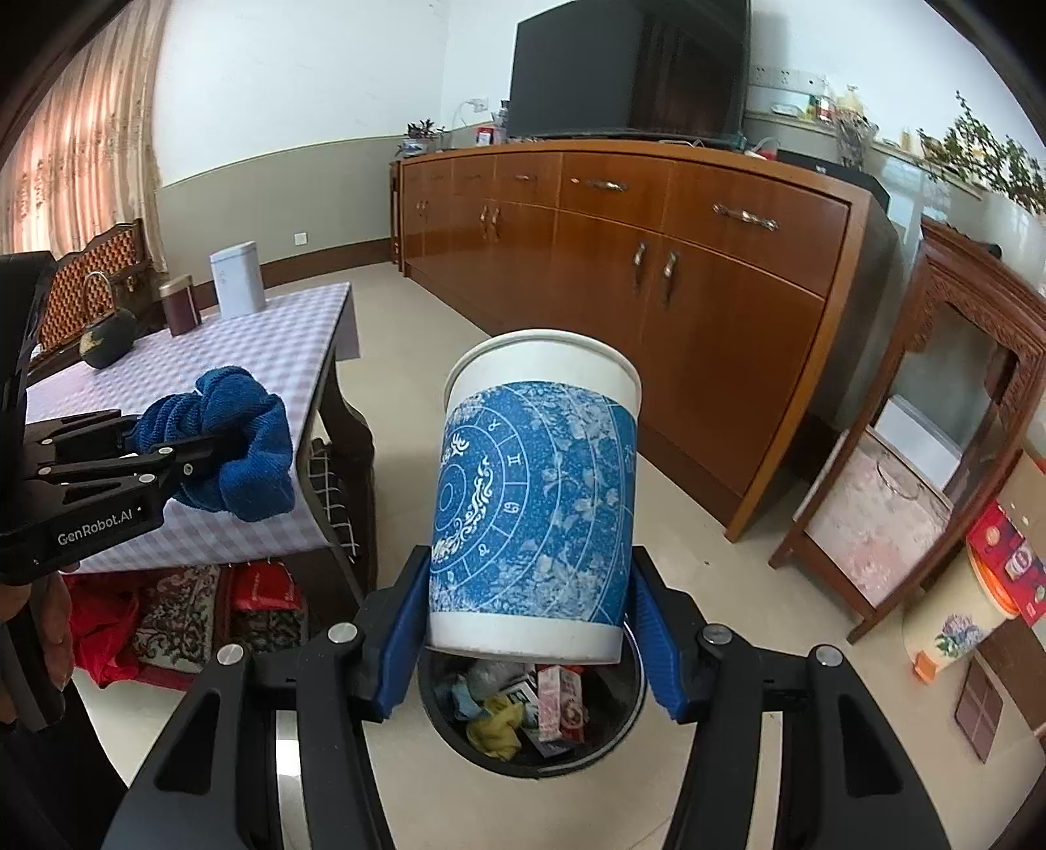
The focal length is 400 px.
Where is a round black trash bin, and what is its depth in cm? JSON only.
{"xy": [628, 720], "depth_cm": 32.4}
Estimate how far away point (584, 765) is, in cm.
28.4
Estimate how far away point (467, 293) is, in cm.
161.1
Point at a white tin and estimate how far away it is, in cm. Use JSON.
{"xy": [237, 278], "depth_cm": 50.3}
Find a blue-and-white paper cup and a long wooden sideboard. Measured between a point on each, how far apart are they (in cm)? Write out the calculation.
Blue-and-white paper cup: at (533, 497), depth ≈ 9.1 cm
Long wooden sideboard: at (654, 262), depth ≈ 77.6 cm
Difference in the image plane ≈ 50.4 cm
Depth difference = 77.6 - 9.1 = 68.5 cm
Distance = √(difference in the image plane² + depth difference²) = √(50.4² + 68.5²) = 85.0 cm
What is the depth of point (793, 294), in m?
0.538
